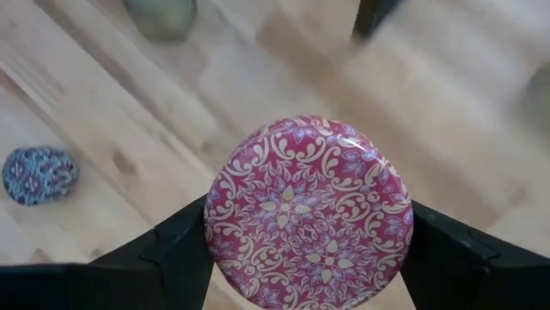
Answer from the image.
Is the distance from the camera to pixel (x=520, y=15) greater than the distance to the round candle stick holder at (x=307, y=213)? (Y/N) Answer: Y
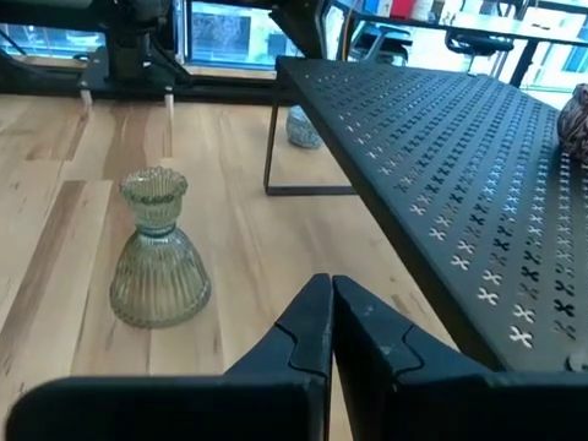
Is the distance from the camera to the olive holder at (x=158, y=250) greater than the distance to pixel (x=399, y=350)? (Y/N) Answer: Y
